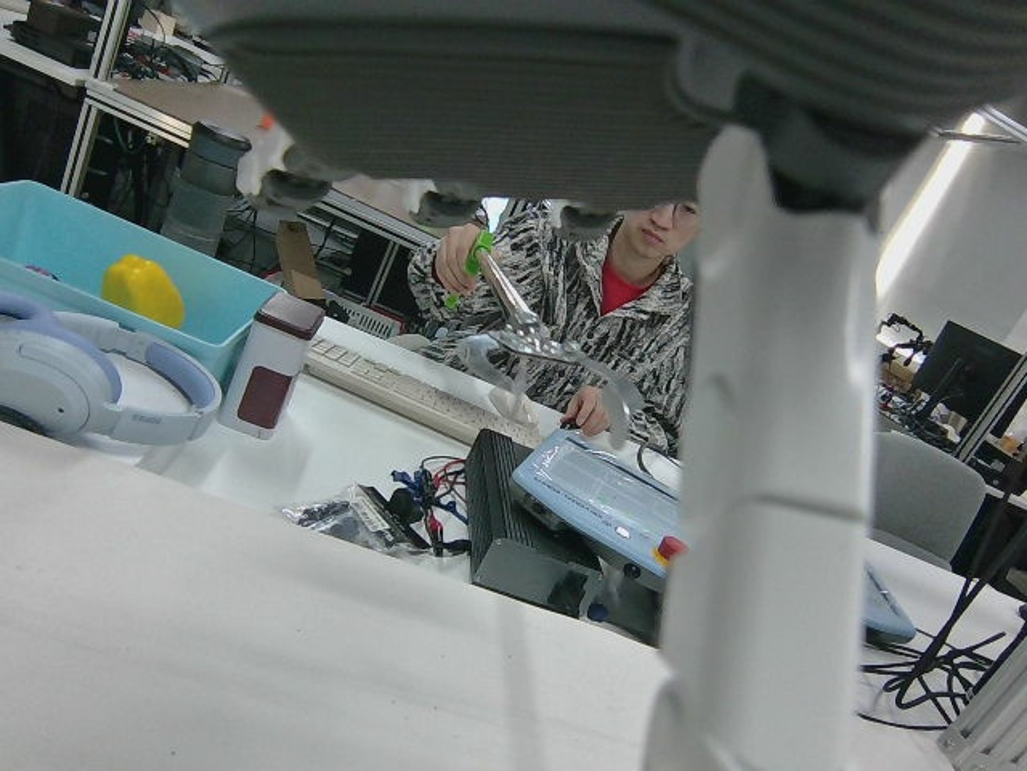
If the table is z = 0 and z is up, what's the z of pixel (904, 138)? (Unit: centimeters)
about 34.7 cm
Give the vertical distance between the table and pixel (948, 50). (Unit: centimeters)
about 35.3 cm
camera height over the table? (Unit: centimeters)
about 33.6 cm
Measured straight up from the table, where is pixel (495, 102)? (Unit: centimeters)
about 33.3 cm
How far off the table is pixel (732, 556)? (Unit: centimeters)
about 30.3 cm
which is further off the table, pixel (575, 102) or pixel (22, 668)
pixel (575, 102)
